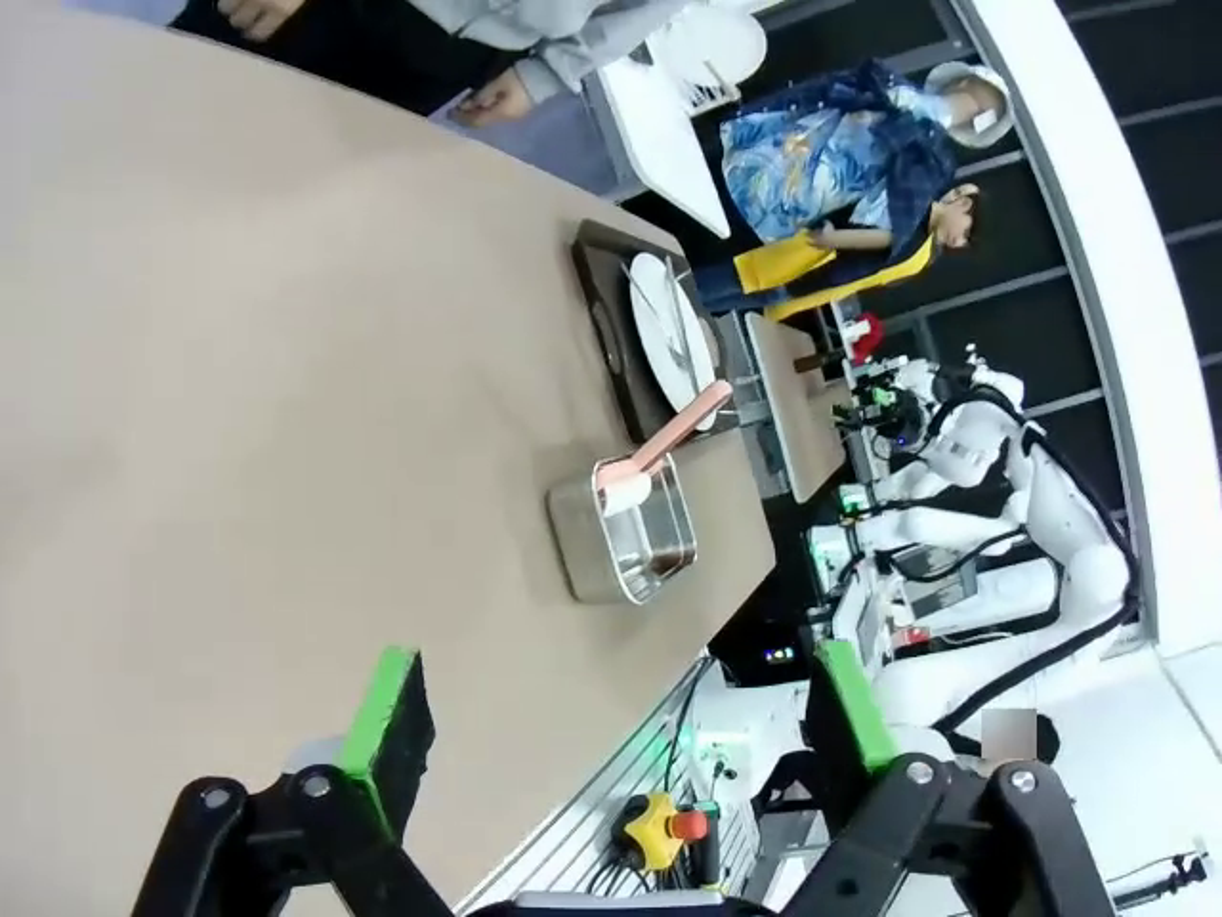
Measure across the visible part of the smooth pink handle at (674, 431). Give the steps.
Physical size ≈ 10.5 cm
Edge pixels: (640, 466), (724, 382)
Apparent size = sqrt((724 - 640)^2 + (466 - 382)^2) = 119 px
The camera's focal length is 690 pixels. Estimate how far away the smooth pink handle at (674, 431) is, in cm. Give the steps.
Depth = focal length * physical size / apparent size = 690 * 10.5 / 119 = 60.9 cm
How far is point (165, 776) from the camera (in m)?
0.245
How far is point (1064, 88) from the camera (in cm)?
340.7
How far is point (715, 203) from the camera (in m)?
1.580
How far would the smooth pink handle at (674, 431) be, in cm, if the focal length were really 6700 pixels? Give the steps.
Depth = focal length * physical size / apparent size = 6700 * 10.5 / 119 = 591.2 cm
